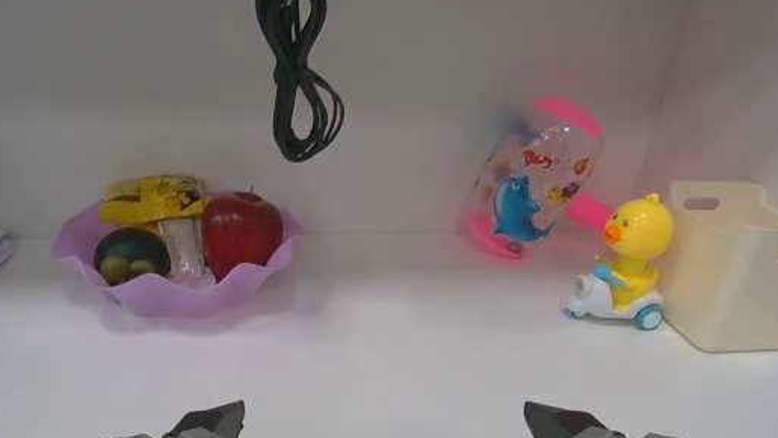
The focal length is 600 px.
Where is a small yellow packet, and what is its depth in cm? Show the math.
Pixel: (133, 201)
Edge pixels: (100, 206), (202, 192)
Size in pixels = √((202 - 100)² + (206 - 192)²) = 103 px
Actual size ≈ 8.8 cm
Distance from the camera = focal length · actual size / size in pixels = 600 · 8.8 / 103 = 51.3 cm
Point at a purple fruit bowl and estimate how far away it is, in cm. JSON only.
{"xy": [150, 295], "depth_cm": 46.9}
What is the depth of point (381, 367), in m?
0.46
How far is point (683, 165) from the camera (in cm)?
65.4
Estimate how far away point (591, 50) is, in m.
0.64
